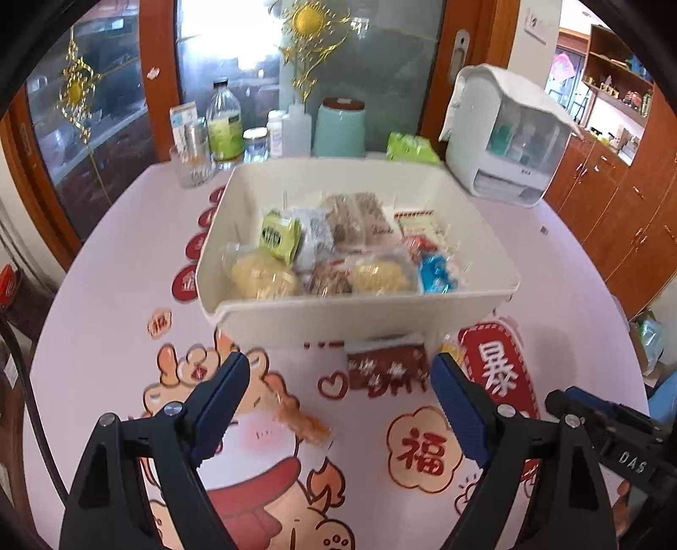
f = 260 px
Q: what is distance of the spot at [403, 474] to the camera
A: 18.7 cm
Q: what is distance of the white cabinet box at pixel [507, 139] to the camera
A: 38.6 cm
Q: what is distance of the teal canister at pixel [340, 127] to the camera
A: 44.3 cm
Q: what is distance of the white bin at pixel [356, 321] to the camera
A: 22.8 cm
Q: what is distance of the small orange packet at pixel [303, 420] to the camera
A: 20.0 cm
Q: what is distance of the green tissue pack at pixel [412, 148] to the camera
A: 45.4 cm
